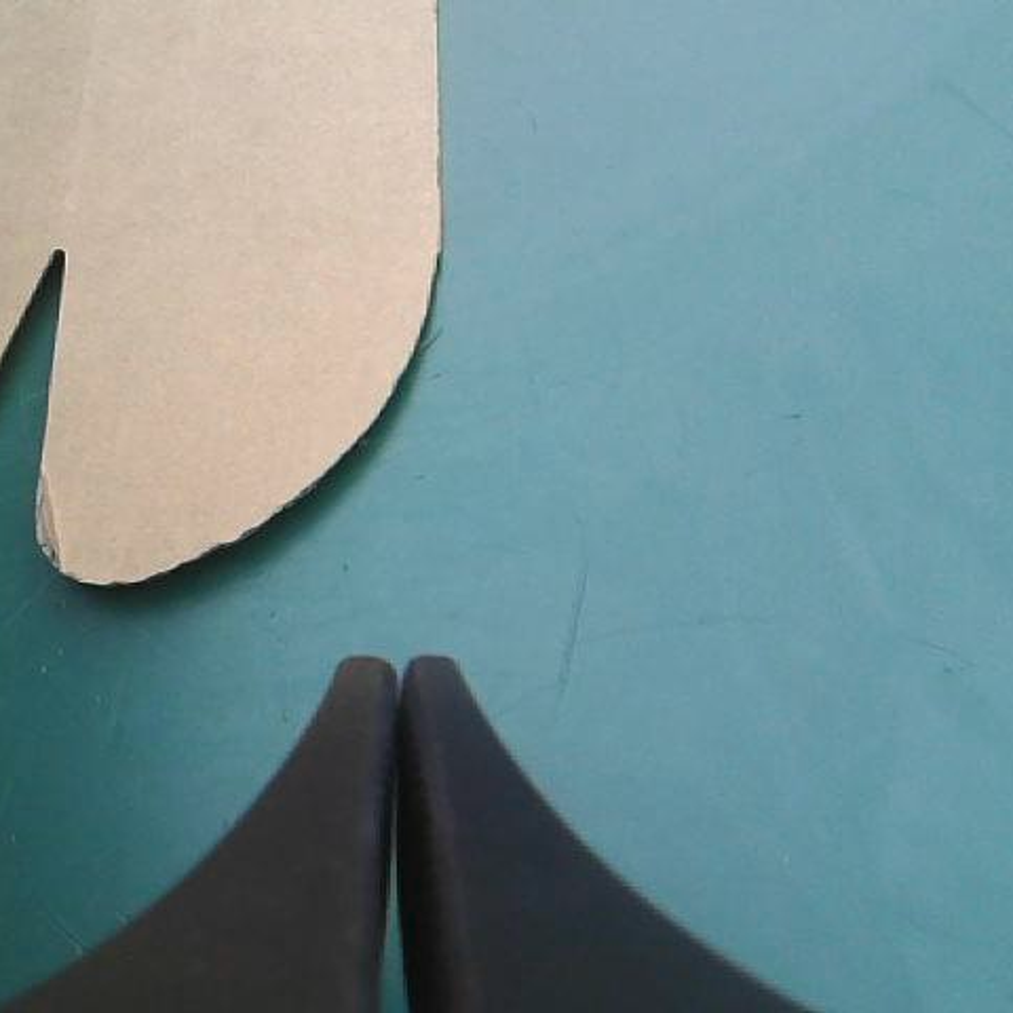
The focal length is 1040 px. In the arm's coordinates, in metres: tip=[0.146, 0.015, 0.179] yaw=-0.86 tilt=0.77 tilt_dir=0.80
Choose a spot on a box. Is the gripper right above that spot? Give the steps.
Box: at (28, 169)
Spot straight below the gripper: (430, 808)
Error right in the picture ≈ -0.110 m
Error up in the picture ≈ 0.166 m
Picture right, in the arm's axes = (cos(yaw), sin(yaw)) = (cos(-0.86), sin(-0.86)) = (0.652, -0.758)
Picture up, in the arm's axes = (-sin(yaw), cos(yaw)) = (0.758, 0.652)
Move = error right × picture right + error up × picture up = -0.110 × (0.652, -0.758) + 0.166 × (0.758, 0.652) = (0.054, 0.192) m
New position = tip + move = (0.146, 0.015) + (0.054, 0.192) = (0.200, 0.207) m
Distance to move = √(0.054² + 0.192²) = 0.199 m
Lined up (within 0.02 m)? 0.199 ≥ 0.02, so no
